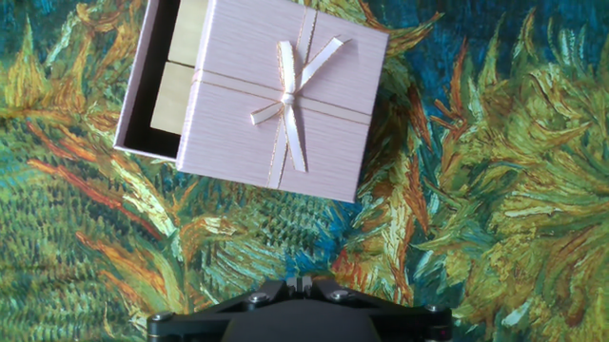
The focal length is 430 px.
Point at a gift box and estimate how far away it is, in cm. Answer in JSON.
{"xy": [284, 70], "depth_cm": 34.2}
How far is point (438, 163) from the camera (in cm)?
42.6
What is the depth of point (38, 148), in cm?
42.1
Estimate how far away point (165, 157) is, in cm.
35.7
